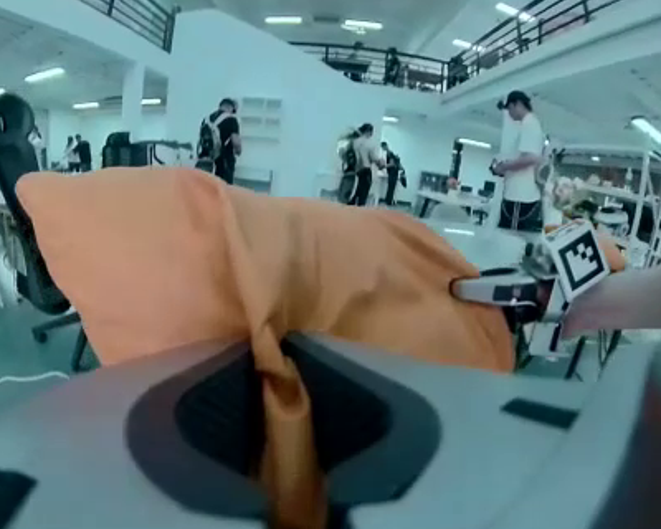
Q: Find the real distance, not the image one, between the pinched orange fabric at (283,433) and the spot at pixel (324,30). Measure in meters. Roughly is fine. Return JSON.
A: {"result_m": 9.8}
